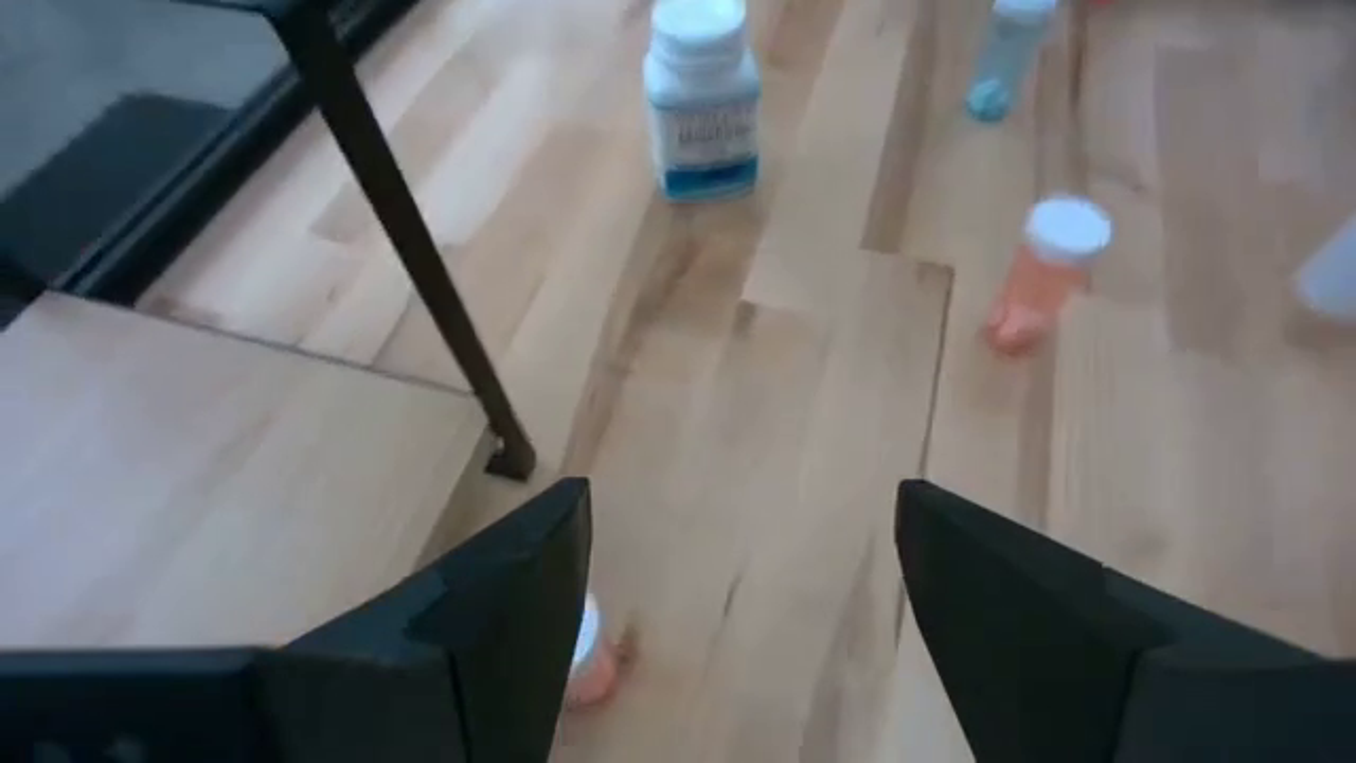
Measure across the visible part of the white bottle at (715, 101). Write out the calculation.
Real size ≈ 4.6 cm
Edge pixels: (649, 101), (757, 101)
Apparent size = 757 - 649 = 108 px
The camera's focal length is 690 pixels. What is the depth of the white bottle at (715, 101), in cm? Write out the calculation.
Distance from the camera = focal length * real size / apparent size = 690 * 4.6 / 108 = 29.4 cm
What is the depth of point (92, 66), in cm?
181.5
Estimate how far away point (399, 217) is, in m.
0.149
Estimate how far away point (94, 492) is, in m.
0.211
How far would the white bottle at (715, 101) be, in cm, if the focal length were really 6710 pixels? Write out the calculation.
Distance from the camera = focal length * real size / apparent size = 6710 * 4.6 / 108 = 285.8 cm
